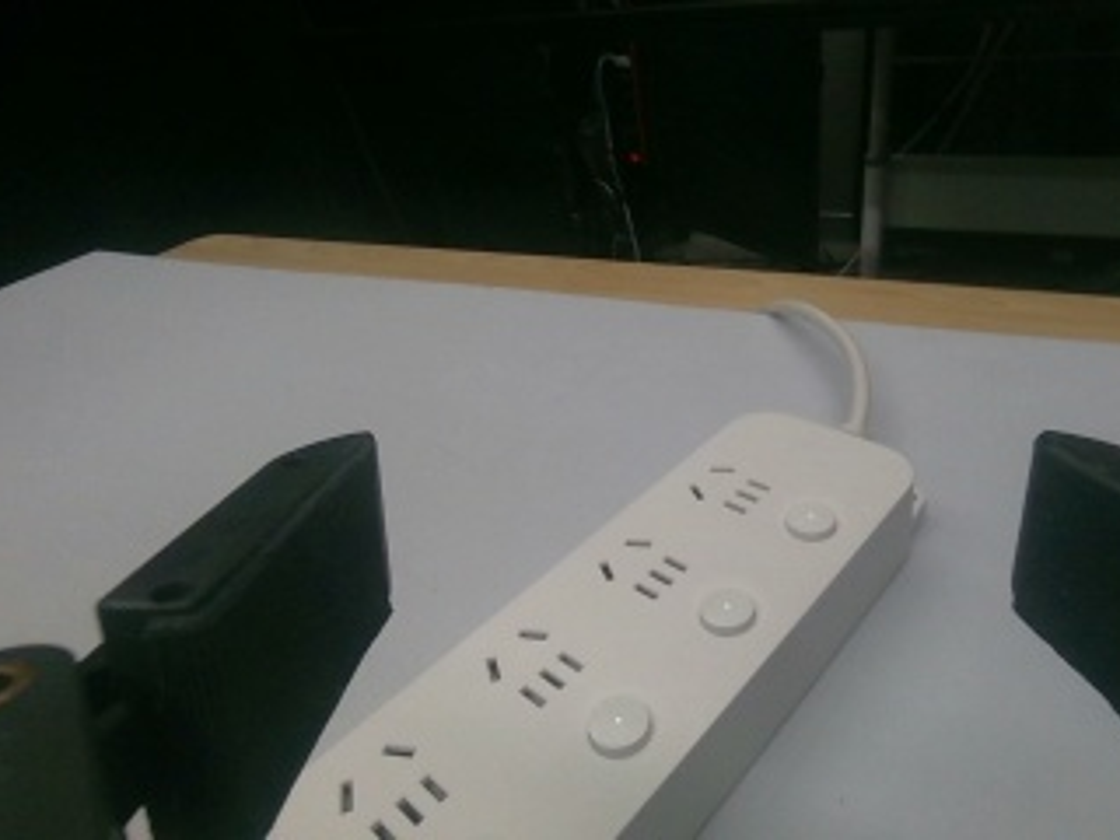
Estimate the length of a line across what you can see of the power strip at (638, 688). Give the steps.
Actual span ≈ 7.2 cm
Edges: (547, 575), (723, 792)
Apparent span = √((723 - 547)² + (792 - 575)²) = 279 px
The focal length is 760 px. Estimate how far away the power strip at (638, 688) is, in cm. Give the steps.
Depth = focal length · actual span / apparent span = 760 · 7.2 / 279 = 19.6 cm
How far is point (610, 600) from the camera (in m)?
0.21
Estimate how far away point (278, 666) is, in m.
0.07
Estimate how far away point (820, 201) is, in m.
1.82
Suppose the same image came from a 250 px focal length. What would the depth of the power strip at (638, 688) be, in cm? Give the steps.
Depth = focal length · actual span / apparent span = 250 · 7.2 / 279 = 6.5 cm
